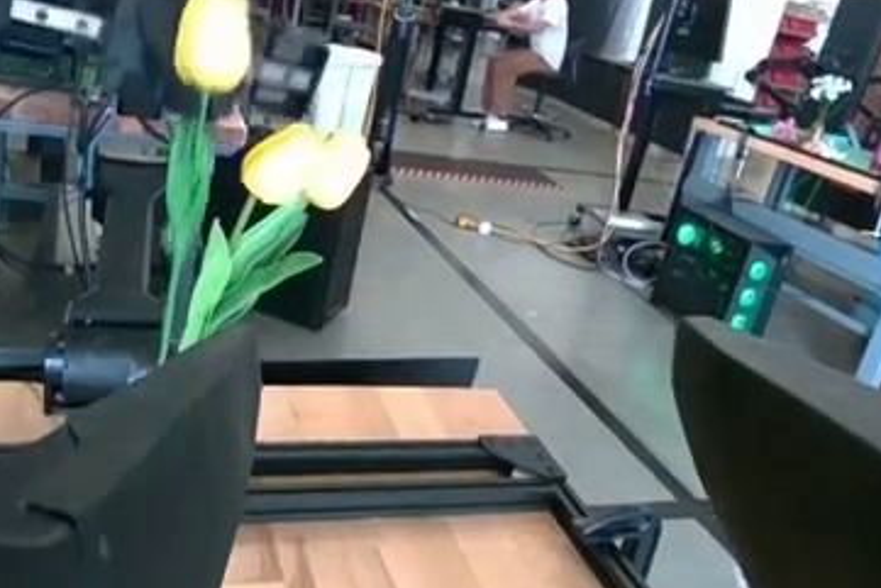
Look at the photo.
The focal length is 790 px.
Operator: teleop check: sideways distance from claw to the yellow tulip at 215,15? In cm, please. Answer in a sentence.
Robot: The side offset from the fingertips to the yellow tulip at 215,15 works out to 9.5 cm to the left.
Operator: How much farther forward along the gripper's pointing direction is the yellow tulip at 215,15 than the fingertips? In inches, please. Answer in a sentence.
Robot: Ignoring sideways offset, the yellow tulip at 215,15 is ahead of the fingertips along the approach axis by 12.8 in.
